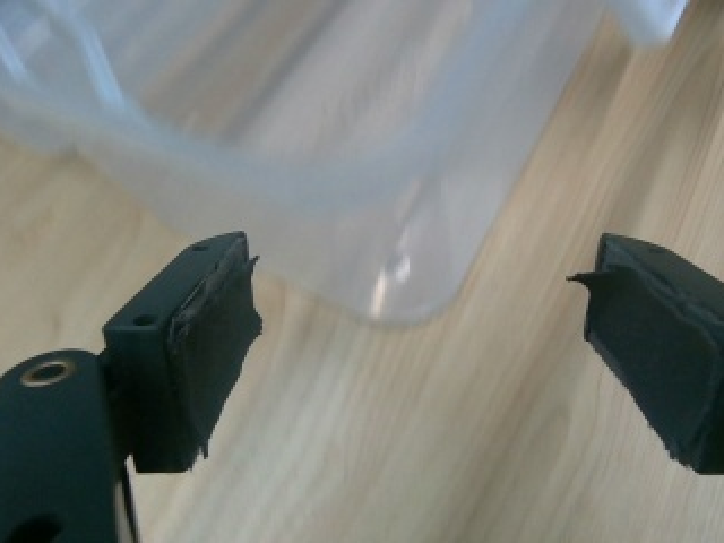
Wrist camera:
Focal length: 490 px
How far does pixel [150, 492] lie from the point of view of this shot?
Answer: The camera is 0.194 m from pixel [150, 492].
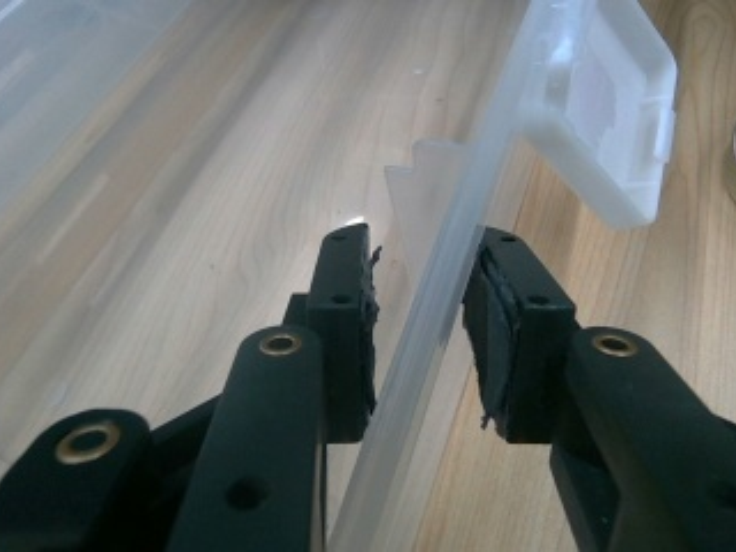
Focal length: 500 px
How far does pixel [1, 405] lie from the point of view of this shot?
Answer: The camera is 0.201 m from pixel [1, 405].
